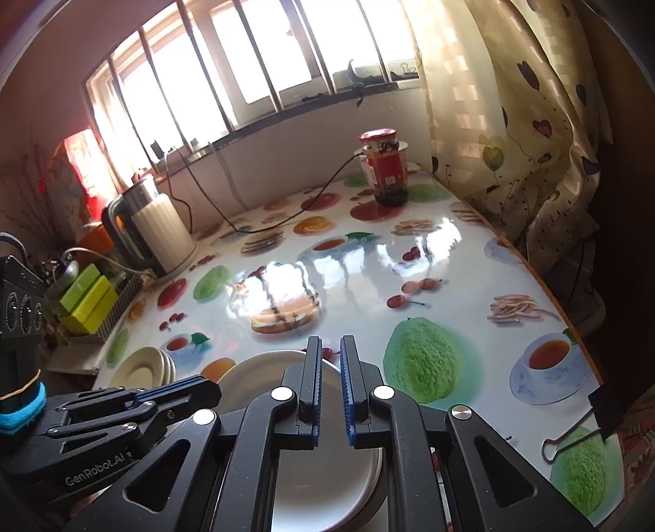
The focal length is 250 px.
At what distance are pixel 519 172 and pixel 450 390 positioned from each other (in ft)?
1.471

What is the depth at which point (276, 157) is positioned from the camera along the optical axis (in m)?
0.586

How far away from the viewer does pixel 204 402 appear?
0.401ft

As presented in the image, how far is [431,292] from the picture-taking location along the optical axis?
0.849 feet

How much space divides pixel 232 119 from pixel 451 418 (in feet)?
2.400

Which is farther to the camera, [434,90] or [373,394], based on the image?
[434,90]

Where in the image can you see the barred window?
[254,61]

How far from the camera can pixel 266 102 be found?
1.811 feet

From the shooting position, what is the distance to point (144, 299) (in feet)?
1.586

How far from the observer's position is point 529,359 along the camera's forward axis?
0.160m

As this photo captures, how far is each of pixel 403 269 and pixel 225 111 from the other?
0.586m

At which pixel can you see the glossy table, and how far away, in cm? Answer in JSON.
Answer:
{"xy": [409, 242], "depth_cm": 33.8}

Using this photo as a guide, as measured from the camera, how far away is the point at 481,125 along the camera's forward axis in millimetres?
344

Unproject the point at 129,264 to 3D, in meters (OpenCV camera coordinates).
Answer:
(-0.408, -0.029, 0.402)

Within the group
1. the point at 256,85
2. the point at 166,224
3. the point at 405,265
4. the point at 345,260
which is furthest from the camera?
the point at 256,85

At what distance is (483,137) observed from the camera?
14.07 inches

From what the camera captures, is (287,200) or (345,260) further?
(287,200)

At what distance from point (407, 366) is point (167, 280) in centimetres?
53.8

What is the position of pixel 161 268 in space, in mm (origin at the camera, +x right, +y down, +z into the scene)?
(-376, -21, 486)
